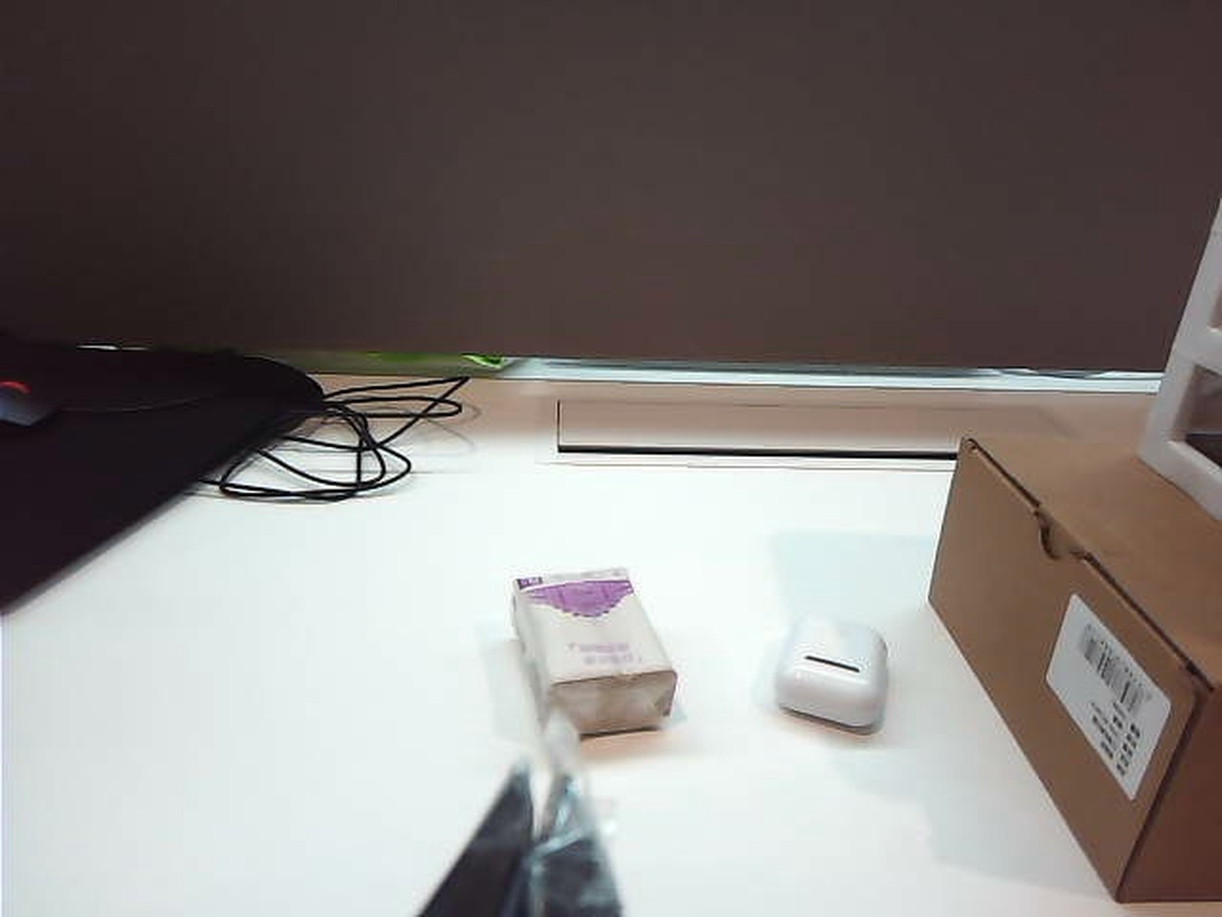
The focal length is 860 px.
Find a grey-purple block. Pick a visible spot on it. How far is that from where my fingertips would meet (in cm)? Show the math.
Where the fingertips would meet: pixel (542, 808), depth ≈ 9.5 cm
Grey-purple block: pixel (590, 646), depth ≈ 35.0 cm
Forward = object depth − fingertip depth = 35.0 − 9.5 = 25.5 cm
Right of the fingertips ≈ -0.5 cm
Down from the fingertips ≈ 3.7 cm
Total distance = √(forward² + right² + down²) = √(25.5² + (-0.5)² + 3.7²) = 25.8 cm
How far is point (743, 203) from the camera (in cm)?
62.3
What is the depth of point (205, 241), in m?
0.621
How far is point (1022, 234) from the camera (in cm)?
64.2
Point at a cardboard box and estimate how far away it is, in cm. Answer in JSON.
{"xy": [1070, 650], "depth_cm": 31.9}
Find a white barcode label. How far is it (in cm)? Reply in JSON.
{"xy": [1108, 698], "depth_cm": 29.7}
